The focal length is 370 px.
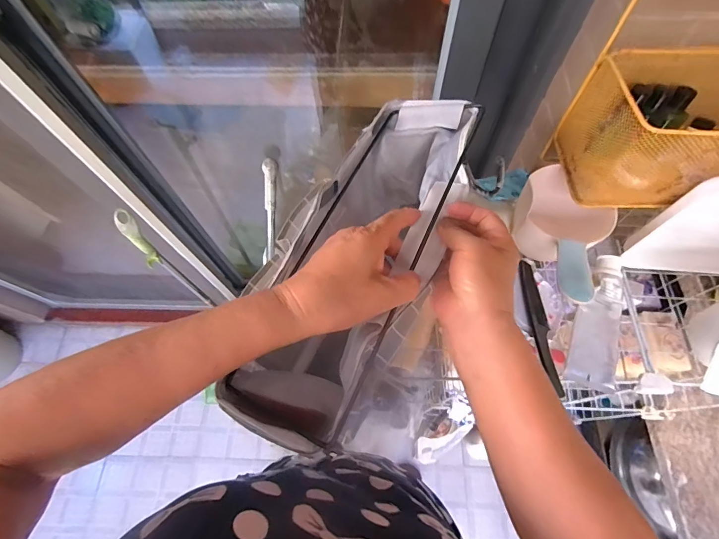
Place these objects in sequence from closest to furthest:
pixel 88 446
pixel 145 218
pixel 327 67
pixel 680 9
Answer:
pixel 88 446 → pixel 680 9 → pixel 145 218 → pixel 327 67

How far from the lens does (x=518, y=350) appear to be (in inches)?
10.57

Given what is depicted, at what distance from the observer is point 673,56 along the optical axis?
0.388 meters

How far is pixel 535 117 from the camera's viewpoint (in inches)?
21.69

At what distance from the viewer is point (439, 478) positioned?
1205 mm

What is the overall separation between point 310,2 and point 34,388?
1154 mm

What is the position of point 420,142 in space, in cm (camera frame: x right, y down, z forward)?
(7.5, -15.4, 44.9)

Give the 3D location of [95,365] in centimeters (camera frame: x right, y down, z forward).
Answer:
(-17.4, 6.3, 24.2)

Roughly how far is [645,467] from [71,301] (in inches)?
81.52

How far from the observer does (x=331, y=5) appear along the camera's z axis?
1.062 m

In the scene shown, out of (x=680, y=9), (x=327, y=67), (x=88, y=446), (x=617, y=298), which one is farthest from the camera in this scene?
(x=327, y=67)

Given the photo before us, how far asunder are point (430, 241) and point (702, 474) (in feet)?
2.282

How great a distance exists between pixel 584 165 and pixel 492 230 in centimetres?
18.3

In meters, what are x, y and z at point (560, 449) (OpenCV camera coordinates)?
(0.136, 0.121, 0.249)

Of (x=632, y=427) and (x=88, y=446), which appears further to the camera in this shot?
(x=632, y=427)

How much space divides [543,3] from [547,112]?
0.429 ft

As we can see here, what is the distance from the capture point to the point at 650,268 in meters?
0.512

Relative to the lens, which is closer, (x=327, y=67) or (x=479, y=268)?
(x=479, y=268)

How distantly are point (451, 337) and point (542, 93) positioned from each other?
42.6cm

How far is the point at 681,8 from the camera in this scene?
360 millimetres

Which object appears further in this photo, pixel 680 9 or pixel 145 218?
pixel 145 218

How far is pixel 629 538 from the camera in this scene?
22.4 cm

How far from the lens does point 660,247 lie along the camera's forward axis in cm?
47.3
